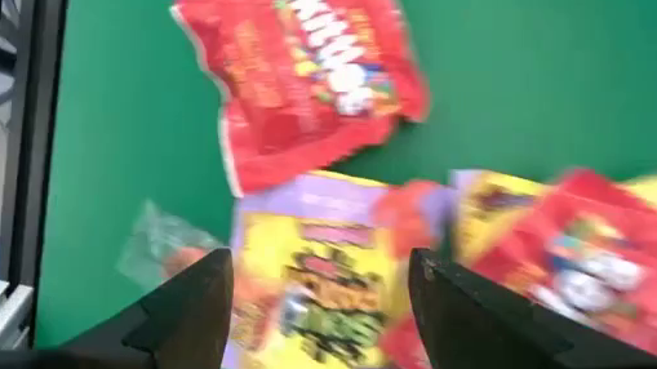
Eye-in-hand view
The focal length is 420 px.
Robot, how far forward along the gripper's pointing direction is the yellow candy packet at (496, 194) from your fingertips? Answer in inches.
I'd say 1.3 in.
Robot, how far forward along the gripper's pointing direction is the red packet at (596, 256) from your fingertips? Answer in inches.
I'd say 0.3 in.
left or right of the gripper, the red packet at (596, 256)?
That's right.
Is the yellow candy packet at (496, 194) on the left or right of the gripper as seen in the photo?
From what I can see, right.
